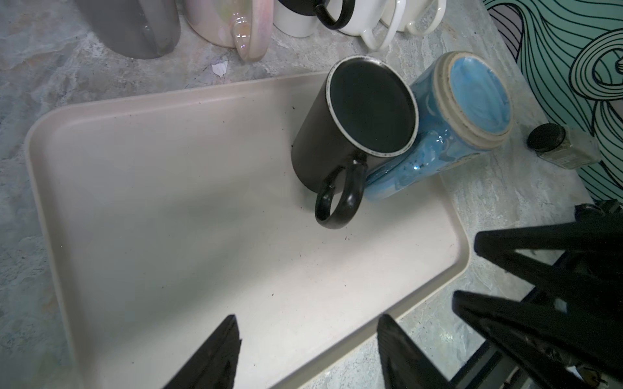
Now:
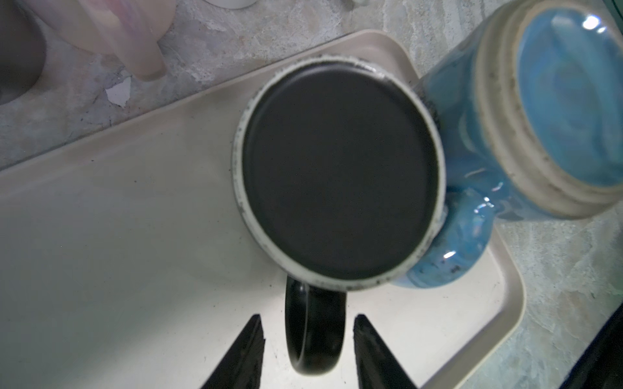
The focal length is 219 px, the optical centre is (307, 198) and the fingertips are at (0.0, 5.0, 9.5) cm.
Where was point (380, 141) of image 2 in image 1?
[388, 99]
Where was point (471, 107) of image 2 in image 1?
[431, 91]
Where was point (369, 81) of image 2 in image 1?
[384, 71]
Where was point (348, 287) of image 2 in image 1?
[372, 152]
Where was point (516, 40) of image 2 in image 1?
[450, 64]
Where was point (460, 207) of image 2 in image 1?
[425, 141]
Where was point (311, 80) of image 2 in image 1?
[358, 64]
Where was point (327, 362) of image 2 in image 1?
[348, 213]
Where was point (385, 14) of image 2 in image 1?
[387, 60]
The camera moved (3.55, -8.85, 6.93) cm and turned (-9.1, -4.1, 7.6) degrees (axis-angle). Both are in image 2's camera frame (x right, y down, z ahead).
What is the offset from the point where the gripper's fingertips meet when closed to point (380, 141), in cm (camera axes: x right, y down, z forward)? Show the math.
Same point in image 1: (388, 99)
Lens distortion: small, but non-square pixels can throw off triangulation
Depth: about 8.5 cm
Right of the camera = (x - centre x) * depth / focal length = (380 - 307) * 8.5 / 219 = 2.8 cm
Down from the camera = (y - centre y) * depth / focal length = (141 - 198) * 8.5 / 219 = -2.2 cm
From the fingertips = (right, down, depth) - fingertips = (2.8, -2.2, 8.5) - (0.0, 5.0, 9.5) = (2.8, -7.2, -1.0) cm
Between the fingers? no
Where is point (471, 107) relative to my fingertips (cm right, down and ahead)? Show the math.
Same point in image 1: (431, 91)
Lens distortion: small, but non-square pixels can throw off triangulation
Depth: about 8.1 cm
Right of the camera: about 6.1 cm
Down from the camera: about -3.2 cm
From the fingertips = (right, down, depth) - fingertips = (6.1, -3.2, 8.1) - (0.0, 5.0, 9.5) = (6.1, -8.2, -1.4) cm
Between the fingers? no
